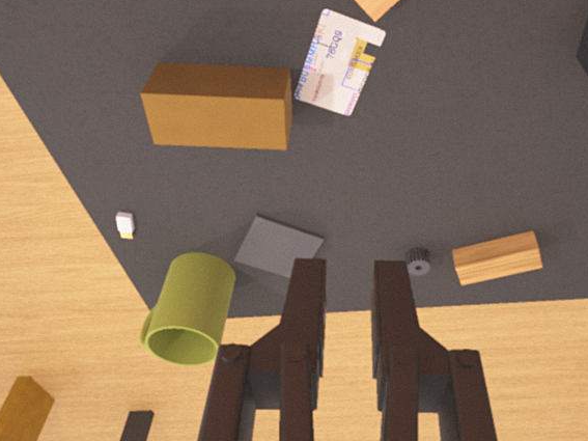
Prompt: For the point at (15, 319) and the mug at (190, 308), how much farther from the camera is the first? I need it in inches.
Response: Depth-wise, the point at (15, 319) exceeds the mug at (190, 308) by 67.0 inches.

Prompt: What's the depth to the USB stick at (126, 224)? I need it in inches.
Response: The USB stick at (126, 224) has a depth from the camera of 23.5 inches.

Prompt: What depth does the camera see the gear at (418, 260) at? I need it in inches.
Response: The z-distance from the camera to the gear at (418, 260) is 22.8 inches.

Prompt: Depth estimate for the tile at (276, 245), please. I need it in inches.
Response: From the viewpoint of this photo, the tile at (276, 245) is 23.7 inches away.

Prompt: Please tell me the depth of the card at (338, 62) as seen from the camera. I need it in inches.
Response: Looking through the camera, the card at (338, 62) is about 17.4 inches away.

